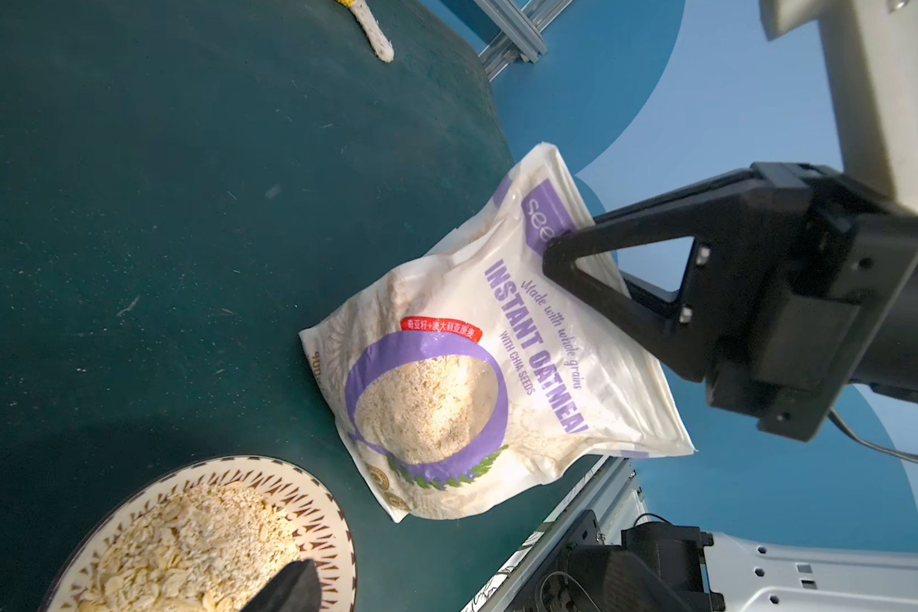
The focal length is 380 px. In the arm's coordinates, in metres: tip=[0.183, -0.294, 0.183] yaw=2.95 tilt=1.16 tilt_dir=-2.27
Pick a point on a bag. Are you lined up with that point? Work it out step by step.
Bag: pixel (479, 380)
Where the gripper would land, going straight down: (256, 553)
Offset right in the image ≈ 0.054 m
Offset up in the image ≈ 0.070 m
Image right, in the arm's axes = (cos(yaw), sin(yaw)) = (cos(2.95), sin(2.95)) = (-0.982, 0.190)
Image up, in the arm's axes = (-sin(yaw), cos(yaw)) = (-0.190, -0.982)
Move = offset right * image right + offset up * image up = 0.054 * (-0.982, 0.190) + 0.070 * (-0.190, -0.982) = (-0.066, -0.058) m
Goal = tip + move = (0.183, -0.294) + (-0.066, -0.058) = (0.117, -0.352) m
Distance to move = sqrt((-0.066)^2 + (-0.058)^2) = 0.088 m
Lined up (within 0.02 m)? 0.088 >= 0.02, so no
